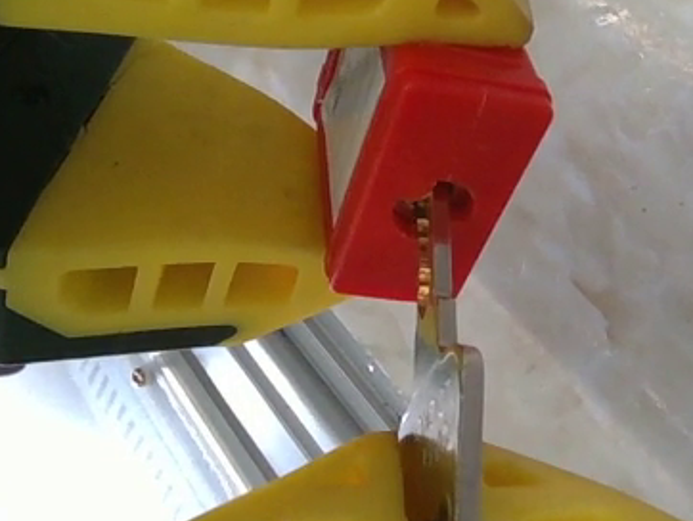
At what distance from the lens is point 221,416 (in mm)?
379

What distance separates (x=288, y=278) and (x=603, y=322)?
0.162m

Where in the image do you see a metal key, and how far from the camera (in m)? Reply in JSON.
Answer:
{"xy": [445, 426], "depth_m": 0.077}

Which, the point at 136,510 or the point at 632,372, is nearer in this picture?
the point at 632,372

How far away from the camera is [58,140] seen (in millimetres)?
114

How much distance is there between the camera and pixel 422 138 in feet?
0.297

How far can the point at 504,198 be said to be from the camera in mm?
98

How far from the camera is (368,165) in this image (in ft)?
0.310

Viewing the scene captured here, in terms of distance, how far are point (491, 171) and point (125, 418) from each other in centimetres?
37.7

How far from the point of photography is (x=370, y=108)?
95 mm

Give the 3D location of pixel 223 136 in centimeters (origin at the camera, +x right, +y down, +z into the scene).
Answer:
(-2.0, -2.0, 12.5)

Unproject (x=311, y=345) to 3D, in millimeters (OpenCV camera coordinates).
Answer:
(-15, 37, 340)

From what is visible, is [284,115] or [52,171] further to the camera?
[284,115]

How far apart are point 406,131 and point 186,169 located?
0.042m

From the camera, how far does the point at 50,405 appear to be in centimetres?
48.3

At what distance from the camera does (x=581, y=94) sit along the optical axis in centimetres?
25.3

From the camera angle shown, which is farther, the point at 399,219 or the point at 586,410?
the point at 586,410

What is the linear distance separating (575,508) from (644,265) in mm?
186
